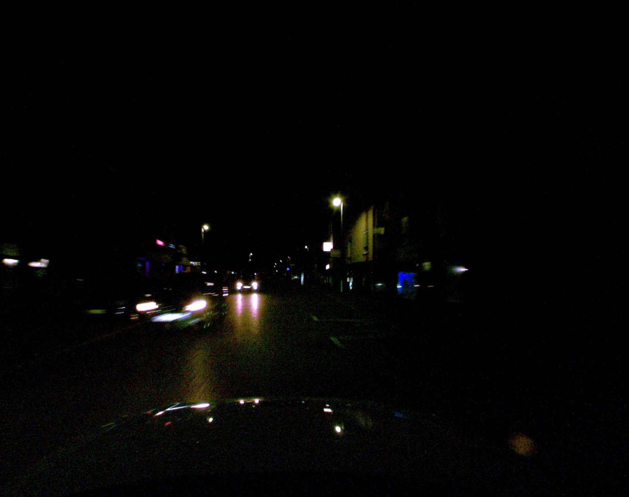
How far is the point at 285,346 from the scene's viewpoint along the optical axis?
6.91 meters

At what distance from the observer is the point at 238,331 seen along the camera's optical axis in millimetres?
8648

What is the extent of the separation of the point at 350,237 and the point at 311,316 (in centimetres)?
1498

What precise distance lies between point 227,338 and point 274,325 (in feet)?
6.95

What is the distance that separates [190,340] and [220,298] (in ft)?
10.1

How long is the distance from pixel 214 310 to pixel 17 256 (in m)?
12.5

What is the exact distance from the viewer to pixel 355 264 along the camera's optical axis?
24.5m

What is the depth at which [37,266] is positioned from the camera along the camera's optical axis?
18.8 metres

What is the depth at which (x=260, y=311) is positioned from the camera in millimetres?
13535

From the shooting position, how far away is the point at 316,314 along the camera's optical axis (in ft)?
41.0

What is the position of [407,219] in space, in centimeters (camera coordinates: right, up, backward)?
(435, 131, -1652)

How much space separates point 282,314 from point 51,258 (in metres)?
14.0

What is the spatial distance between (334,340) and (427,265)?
25.9 feet

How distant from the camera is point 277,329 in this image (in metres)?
9.06

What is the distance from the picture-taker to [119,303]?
9.44m

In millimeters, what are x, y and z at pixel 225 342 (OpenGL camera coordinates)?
(-2031, -2126, -7316)

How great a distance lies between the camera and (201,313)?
8.77 m

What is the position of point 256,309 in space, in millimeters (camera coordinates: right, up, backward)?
(-2579, -2666, -14434)
